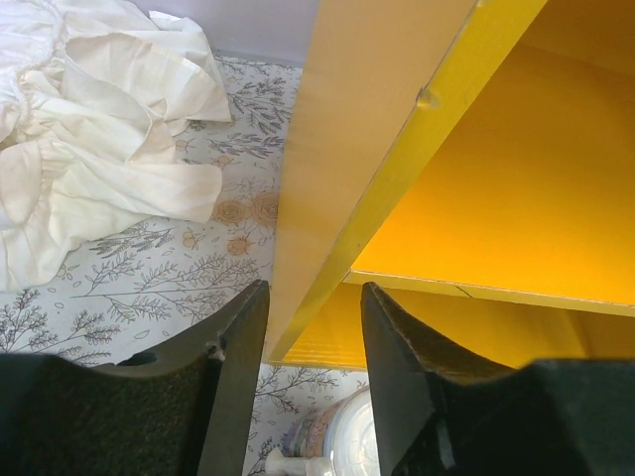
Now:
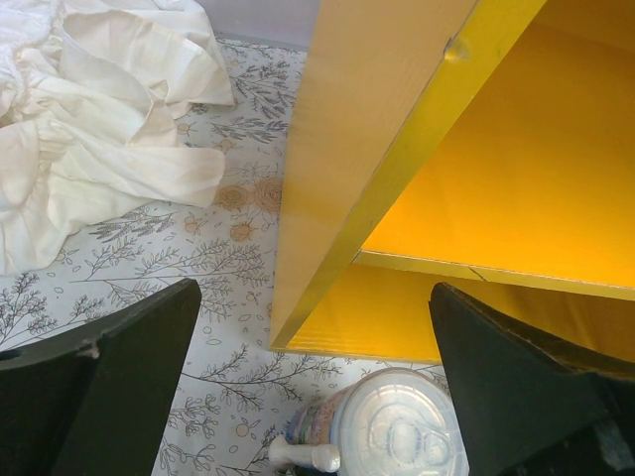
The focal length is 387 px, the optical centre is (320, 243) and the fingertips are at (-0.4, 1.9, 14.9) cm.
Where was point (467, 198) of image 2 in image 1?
[455, 217]
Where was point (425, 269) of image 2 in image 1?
[412, 287]
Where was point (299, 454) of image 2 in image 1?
[293, 467]
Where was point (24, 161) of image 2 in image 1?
[26, 180]
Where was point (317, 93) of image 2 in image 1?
[312, 109]
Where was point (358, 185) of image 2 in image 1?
[346, 211]
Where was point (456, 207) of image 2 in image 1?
[446, 226]
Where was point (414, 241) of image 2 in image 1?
[402, 260]
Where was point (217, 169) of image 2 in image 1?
[215, 184]
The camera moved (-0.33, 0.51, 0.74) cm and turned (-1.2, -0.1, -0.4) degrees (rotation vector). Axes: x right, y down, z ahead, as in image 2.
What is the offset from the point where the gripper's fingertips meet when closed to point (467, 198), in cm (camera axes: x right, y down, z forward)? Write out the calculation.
In image 1: (455, 217)
Lens distortion: small
Without the rotation = (455, 217) rotated by (1.2, 0.1, 0.4) degrees = (456, 210)
Shift in y = 210 − 198 = 12 px
Pixels from centre = 210 − 243 = -33 px
Depth = (focal length × move down − pixels from centre × move ahead) / shift = (387 × 0.51 − (-33) × 0.74) / 12 = (197.37 − (-24.42)) / 12 = 221.79 / 12 = 18.5 cm
Right of the camera = (x − centre x) × depth / focal length = (467 − 320) × 18.5 / 387 = 7.0 cm
Down from the camera = (y − centre y) × depth / focal length = (198 − 243) × 18.5 / 387 = -2.2 cm
Offset = (right, down, depth) − fingertips = (7.0, -2.2, 18.5) − (-0.4, 1.9, 14.9) = (7.4, -4.1, 3.6) cm
Would the fingertips close on that exact spot? no
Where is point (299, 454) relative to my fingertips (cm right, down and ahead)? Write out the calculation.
In image 1: (293, 467)
Lens distortion: small
Without the rotation = (293, 467) rotated by (1.2, 0.1, 0.4) degrees = (292, 456)
Shift in x = 292 − 299 = -7 px, too small to triangulate
Depth by eye ≈ 19.9 cm
Right of the camera ≈ -1.1 cm
Down from the camera ≈ 11.0 cm
Offset = (right, down, depth) − fingertips = (-1.1, 11.0, 19.9) − (-0.4, 1.9, 14.9) = (-0.7, 9.1, 5.0) cm
Would the fingertips close on that exact spot? no
